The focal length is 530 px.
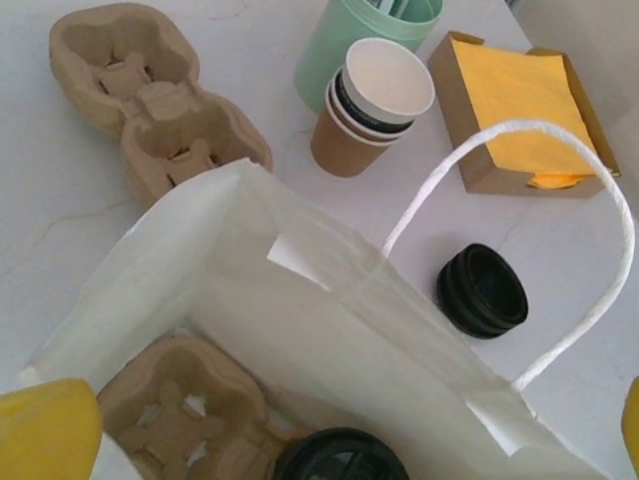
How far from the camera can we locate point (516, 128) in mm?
202

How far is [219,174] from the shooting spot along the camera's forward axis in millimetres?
204

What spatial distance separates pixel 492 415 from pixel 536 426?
28mm

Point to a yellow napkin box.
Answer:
(519,111)

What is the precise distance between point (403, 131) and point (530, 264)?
0.812 ft

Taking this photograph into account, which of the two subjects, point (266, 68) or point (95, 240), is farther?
point (266, 68)

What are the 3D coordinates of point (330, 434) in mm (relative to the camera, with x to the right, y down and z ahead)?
(7, 117, 324)

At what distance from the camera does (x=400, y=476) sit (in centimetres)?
31.5

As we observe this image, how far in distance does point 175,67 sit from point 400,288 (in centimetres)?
34.3

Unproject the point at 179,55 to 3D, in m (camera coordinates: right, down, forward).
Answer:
(-0.123, -0.163, 0.460)

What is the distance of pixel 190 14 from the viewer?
582 mm

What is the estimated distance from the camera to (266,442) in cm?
39.1

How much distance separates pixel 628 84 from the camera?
0.739 meters

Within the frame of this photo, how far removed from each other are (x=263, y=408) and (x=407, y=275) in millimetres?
211

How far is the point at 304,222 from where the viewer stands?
224 mm

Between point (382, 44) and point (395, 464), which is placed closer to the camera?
point (395, 464)

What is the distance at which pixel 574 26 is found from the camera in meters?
0.797

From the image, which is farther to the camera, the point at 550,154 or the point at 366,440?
the point at 550,154
